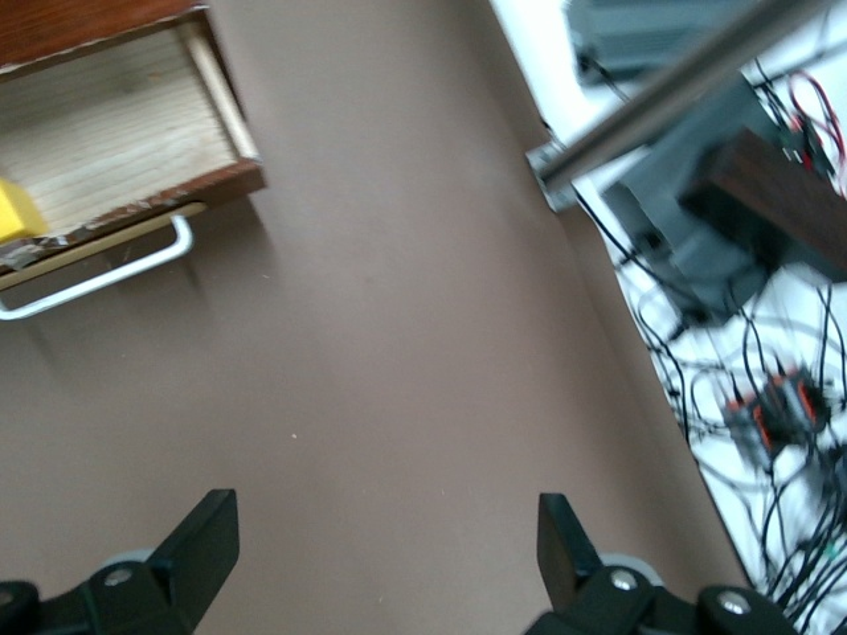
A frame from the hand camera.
Say how far the tool tip is from the white handle. No need to be exact. Approximately 14 inches.
Report fingertip-to-yellow block range. No need to be exact. Approximately 16 inches.
